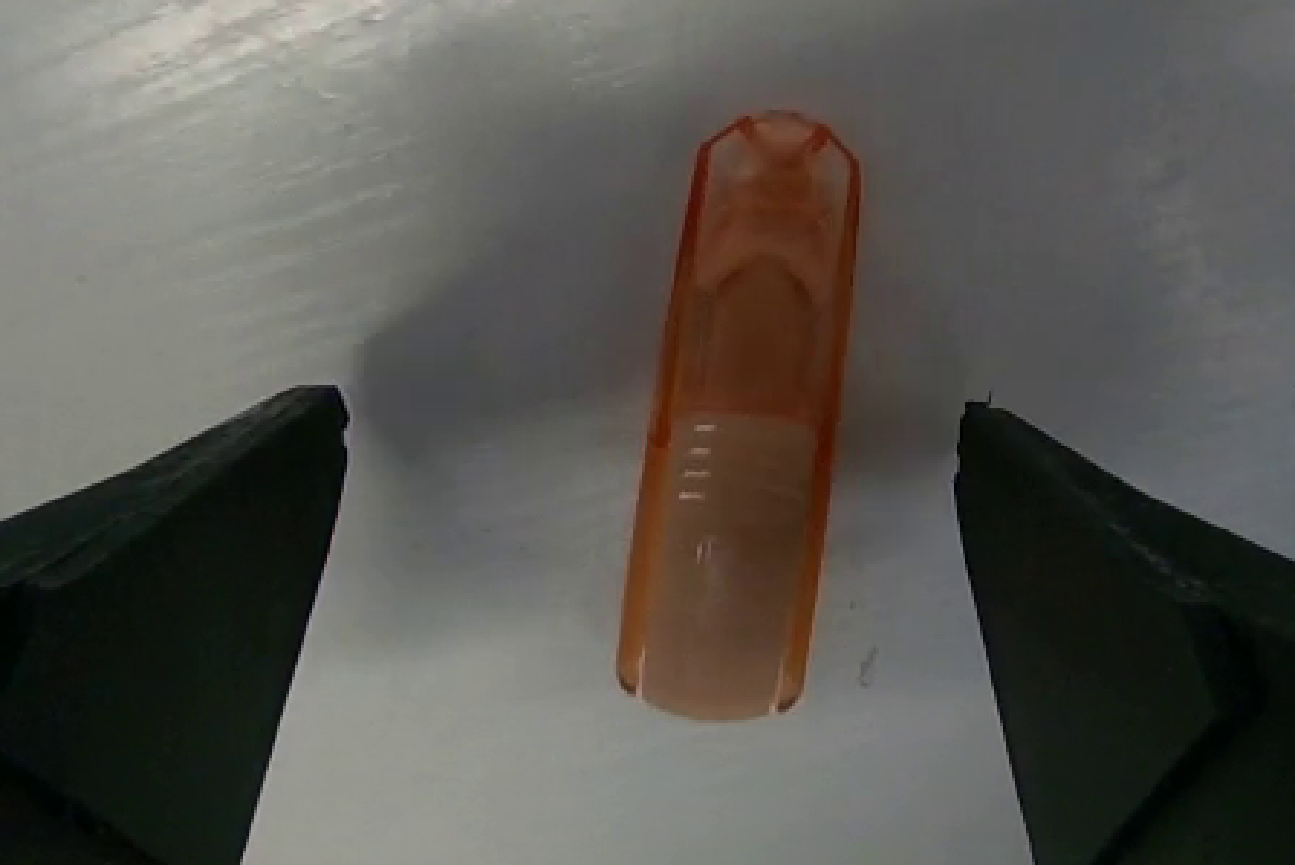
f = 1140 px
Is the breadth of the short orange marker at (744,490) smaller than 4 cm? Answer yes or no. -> yes
